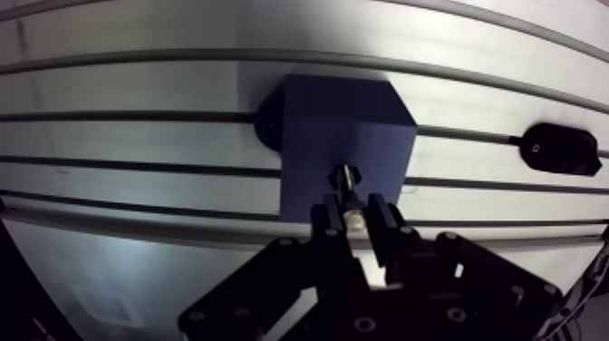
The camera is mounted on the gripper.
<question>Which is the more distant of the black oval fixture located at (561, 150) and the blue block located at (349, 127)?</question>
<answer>The black oval fixture, by depth.</answer>
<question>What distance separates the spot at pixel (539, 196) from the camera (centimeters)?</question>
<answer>The depth is 29.8cm.</answer>
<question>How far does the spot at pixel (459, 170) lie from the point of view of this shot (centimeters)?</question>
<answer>The spot at pixel (459, 170) sits about 28.1cm away.</answer>
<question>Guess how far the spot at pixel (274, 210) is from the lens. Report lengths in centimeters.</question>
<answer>About 31.1cm.</answer>
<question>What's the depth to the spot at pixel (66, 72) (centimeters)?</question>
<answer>I'd say 23.2cm.</answer>
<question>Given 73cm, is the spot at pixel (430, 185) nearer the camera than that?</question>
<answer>Yes</answer>
